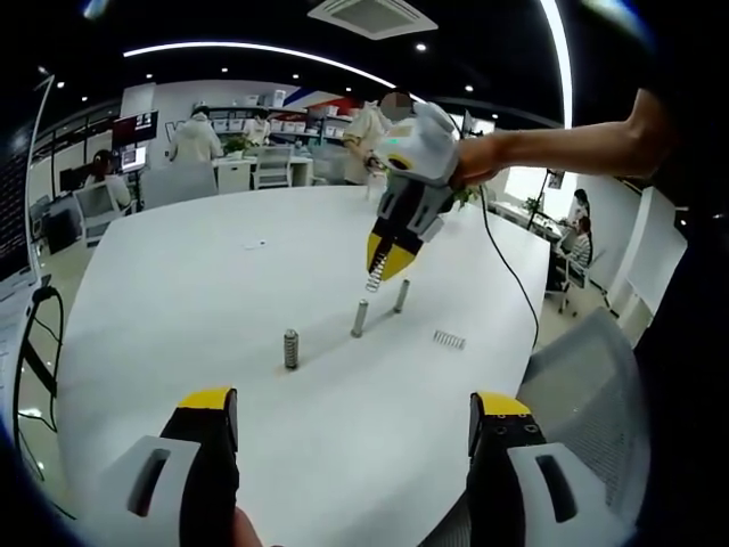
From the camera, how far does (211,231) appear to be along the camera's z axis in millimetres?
559

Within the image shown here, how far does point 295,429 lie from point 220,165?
2997 millimetres

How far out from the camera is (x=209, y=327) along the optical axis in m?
0.293

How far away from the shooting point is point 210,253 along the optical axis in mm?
464

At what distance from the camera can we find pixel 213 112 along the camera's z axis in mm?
3485

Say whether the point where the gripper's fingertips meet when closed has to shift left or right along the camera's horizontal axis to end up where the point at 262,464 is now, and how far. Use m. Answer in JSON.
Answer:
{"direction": "left", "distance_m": 0.093}

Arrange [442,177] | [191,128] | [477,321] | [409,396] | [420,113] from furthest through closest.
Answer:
[191,128]
[477,321]
[409,396]
[442,177]
[420,113]

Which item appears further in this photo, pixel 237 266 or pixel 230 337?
pixel 237 266

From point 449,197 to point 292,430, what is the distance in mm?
293

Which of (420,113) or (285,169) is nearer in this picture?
(420,113)

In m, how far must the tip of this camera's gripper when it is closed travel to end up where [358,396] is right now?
0.155

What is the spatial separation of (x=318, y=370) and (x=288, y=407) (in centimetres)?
6.2

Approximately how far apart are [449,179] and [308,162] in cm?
306.0

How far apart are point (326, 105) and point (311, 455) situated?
22.021ft

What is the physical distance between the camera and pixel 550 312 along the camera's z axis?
211.2 centimetres

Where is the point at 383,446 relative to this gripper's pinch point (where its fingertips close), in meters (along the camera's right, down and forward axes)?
(0.021, 0.104, 0.088)

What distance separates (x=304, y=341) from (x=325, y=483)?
188mm

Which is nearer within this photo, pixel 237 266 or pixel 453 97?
pixel 237 266

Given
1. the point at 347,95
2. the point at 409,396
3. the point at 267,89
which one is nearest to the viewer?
the point at 409,396

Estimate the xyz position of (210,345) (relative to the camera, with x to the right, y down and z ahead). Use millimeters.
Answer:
(-196, 80, 268)

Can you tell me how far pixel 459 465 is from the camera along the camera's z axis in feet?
0.607

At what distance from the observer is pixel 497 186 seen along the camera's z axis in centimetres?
457.6

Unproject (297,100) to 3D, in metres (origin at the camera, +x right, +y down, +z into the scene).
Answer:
(-1.483, -4.492, 4.481)

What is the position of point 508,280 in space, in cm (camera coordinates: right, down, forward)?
(43.6, -1.2, 60.4)

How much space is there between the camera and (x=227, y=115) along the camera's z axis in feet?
12.217

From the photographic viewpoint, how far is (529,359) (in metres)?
0.340

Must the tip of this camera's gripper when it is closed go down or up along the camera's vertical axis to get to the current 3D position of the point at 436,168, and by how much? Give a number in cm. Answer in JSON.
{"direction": "up", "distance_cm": 17.4}
